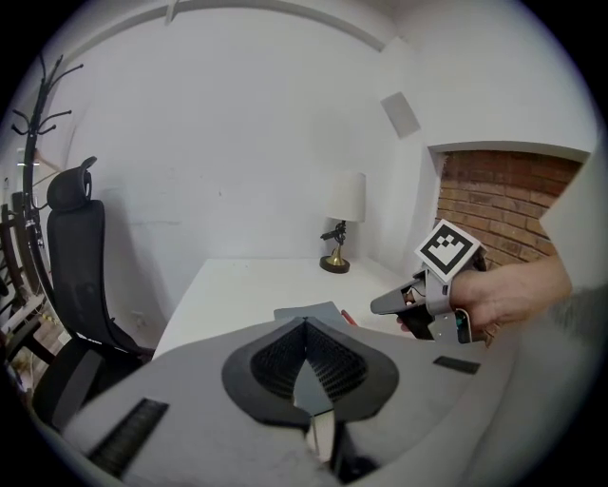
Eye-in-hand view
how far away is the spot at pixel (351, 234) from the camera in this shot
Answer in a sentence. The image puts the spot at pixel (351, 234) at a depth of 71.6 cm.
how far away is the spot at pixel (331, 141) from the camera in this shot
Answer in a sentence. The image puts the spot at pixel (331, 141) at a depth of 54.6 cm.
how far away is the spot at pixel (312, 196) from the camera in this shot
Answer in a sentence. The image puts the spot at pixel (312, 196) at a depth of 59.5 cm.
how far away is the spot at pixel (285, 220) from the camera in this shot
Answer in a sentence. The image puts the spot at pixel (285, 220) at a depth of 59.1 cm.
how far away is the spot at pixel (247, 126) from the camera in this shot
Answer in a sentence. The image puts the spot at pixel (247, 126) at a depth of 43.4 cm.
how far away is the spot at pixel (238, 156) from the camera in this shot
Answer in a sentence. The image puts the spot at pixel (238, 156) at a depth of 46.3 cm.
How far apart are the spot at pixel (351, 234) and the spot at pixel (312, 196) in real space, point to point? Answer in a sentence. The spot at pixel (312, 196) lies at a distance from the spot at pixel (351, 234) of about 28.8 cm.
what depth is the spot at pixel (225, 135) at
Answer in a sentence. The image puts the spot at pixel (225, 135) at a depth of 42.1 cm.
